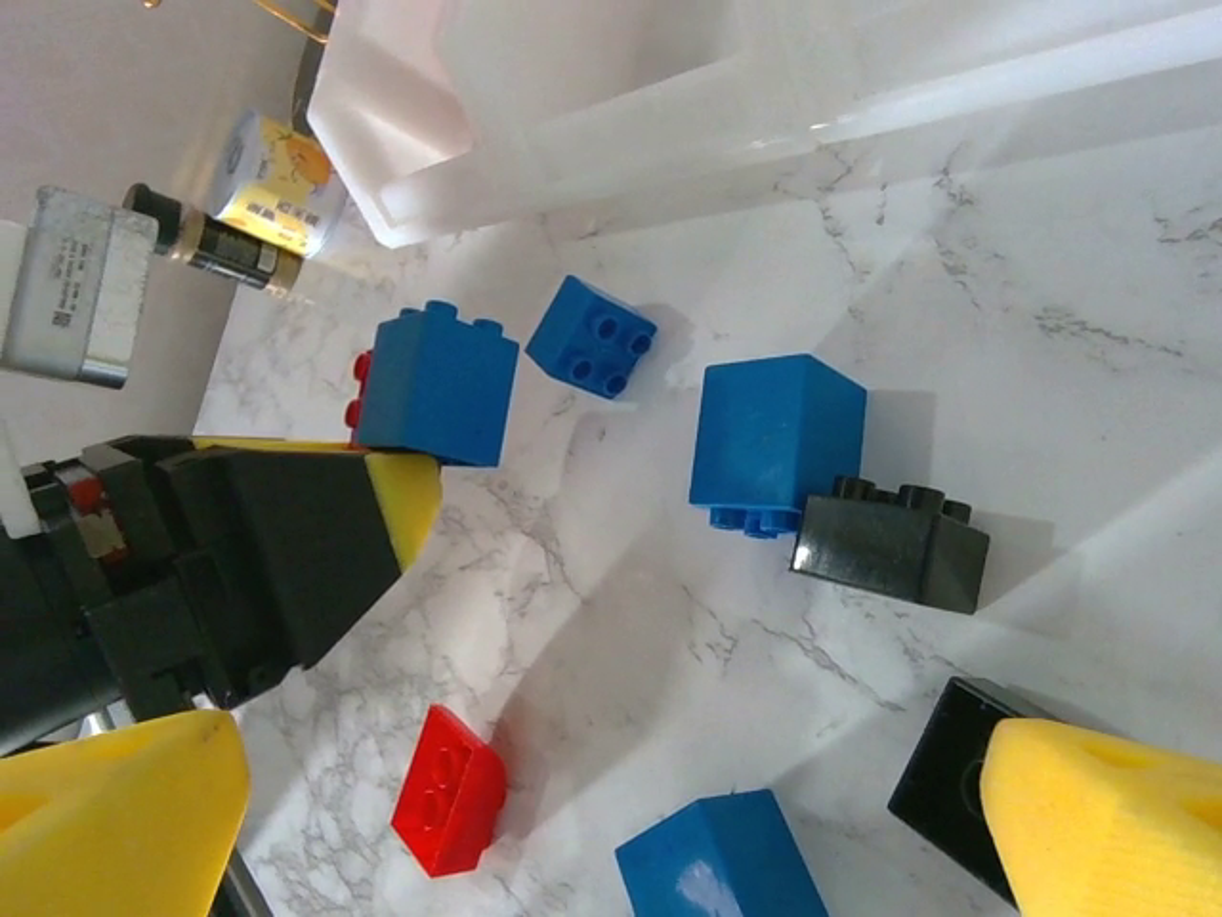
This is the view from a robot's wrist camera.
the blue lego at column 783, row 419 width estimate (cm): 4
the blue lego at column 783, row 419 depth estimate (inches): 7
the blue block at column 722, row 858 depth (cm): 17
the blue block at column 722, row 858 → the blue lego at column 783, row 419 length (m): 0.10
